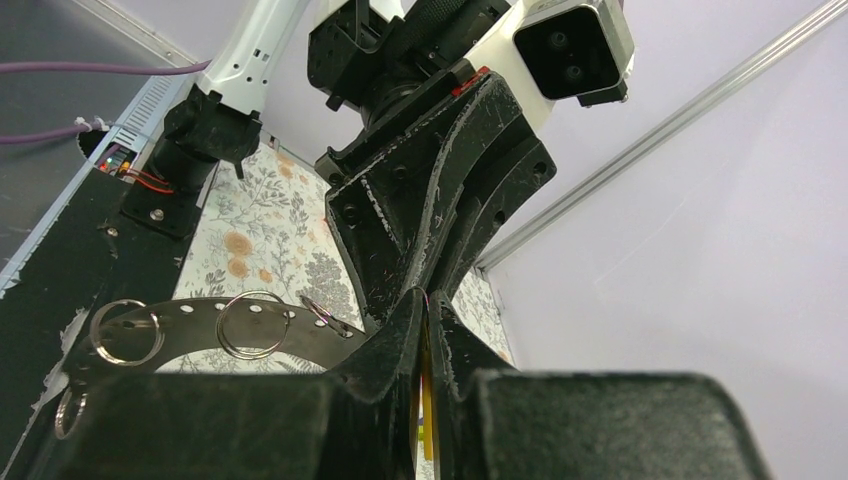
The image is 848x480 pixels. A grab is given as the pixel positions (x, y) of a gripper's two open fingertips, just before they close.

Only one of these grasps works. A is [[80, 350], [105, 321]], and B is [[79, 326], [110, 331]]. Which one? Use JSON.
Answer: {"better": "B", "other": "finger_hits_object"}

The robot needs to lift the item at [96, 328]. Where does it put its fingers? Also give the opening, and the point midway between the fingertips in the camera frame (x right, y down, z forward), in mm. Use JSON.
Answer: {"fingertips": [[71, 330], [114, 334]], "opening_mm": 31, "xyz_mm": [-298, 78, 381]}

